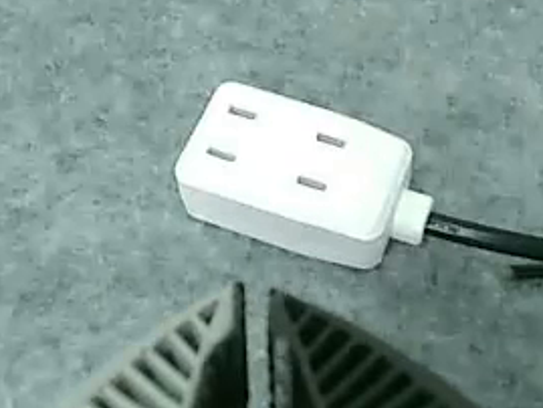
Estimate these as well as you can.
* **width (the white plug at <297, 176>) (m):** 0.033
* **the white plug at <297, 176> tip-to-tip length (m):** 0.057
